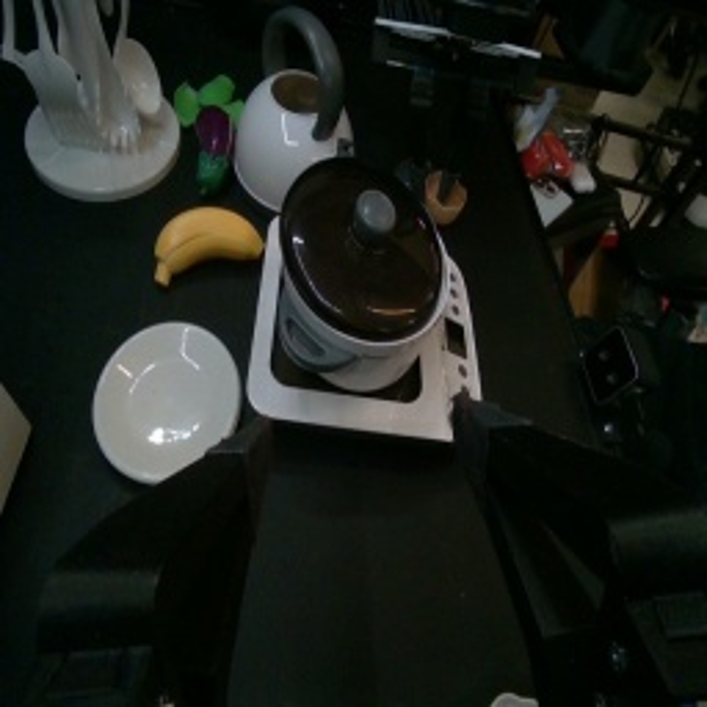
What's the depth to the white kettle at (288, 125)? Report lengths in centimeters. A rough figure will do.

~37 centimeters

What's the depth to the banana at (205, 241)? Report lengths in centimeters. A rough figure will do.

~35 centimeters

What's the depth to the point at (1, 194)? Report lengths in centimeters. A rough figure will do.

~36 centimeters

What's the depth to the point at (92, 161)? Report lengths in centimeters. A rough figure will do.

~38 centimeters

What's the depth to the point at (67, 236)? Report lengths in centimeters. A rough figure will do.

~35 centimeters

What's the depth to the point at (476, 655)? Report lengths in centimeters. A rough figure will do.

~28 centimeters

